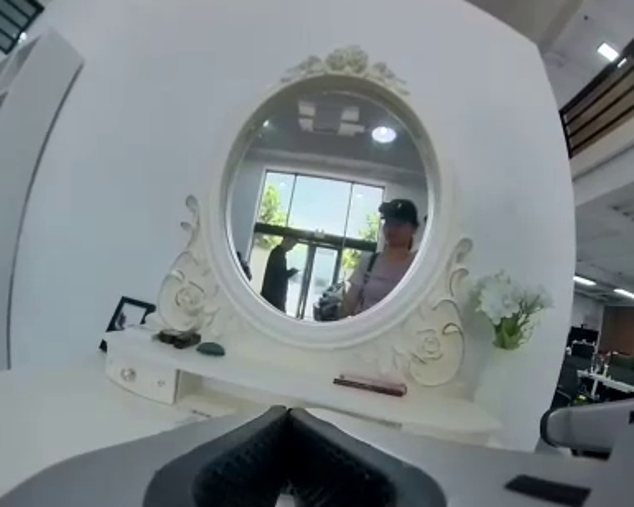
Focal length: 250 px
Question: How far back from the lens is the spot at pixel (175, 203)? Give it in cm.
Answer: 57.0 centimeters

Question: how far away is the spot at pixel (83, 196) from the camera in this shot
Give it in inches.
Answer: 23.9 inches

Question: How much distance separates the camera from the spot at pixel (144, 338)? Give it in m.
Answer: 0.400 meters

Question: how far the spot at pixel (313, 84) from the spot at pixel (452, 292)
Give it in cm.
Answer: 56.8 centimeters

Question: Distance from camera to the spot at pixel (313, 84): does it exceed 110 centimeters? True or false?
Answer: false

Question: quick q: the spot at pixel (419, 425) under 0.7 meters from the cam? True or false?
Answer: true

